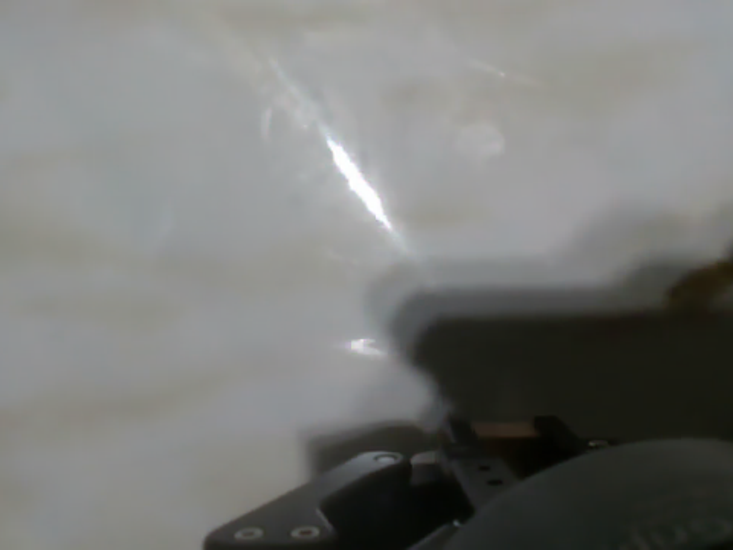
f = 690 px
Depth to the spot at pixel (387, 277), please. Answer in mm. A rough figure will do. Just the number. 230
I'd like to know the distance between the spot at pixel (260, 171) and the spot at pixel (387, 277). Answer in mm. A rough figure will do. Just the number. 55
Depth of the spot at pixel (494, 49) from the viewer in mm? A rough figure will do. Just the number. 223
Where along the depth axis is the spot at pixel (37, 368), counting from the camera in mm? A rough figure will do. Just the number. 236
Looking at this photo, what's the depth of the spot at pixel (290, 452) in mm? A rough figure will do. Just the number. 235
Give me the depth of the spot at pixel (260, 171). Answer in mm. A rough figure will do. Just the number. 229
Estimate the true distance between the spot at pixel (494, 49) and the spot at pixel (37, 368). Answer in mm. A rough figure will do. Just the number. 185
